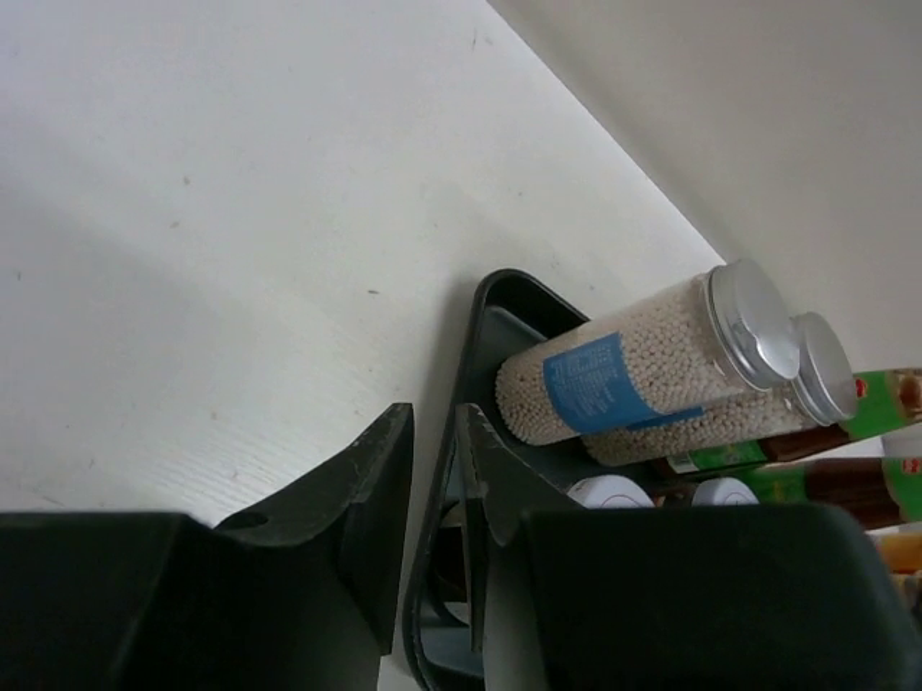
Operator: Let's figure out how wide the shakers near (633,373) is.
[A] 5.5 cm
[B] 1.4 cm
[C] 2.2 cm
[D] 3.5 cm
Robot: [A] 5.5 cm
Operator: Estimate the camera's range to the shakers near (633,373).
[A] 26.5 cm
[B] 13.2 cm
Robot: [A] 26.5 cm
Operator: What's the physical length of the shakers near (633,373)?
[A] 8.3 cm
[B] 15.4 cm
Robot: [B] 15.4 cm
